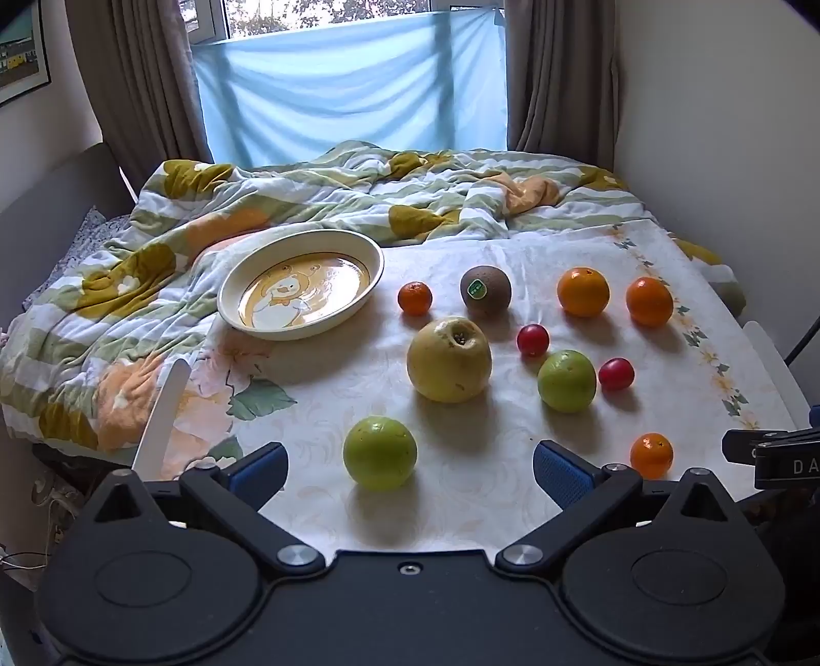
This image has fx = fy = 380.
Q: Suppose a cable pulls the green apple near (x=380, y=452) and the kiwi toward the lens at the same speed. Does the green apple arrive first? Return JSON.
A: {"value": "yes"}
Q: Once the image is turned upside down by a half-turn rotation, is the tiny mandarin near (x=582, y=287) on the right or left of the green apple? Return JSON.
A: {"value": "left"}
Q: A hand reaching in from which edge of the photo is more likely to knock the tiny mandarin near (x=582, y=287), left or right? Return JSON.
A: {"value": "right"}
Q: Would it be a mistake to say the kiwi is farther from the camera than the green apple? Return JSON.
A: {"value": "no"}
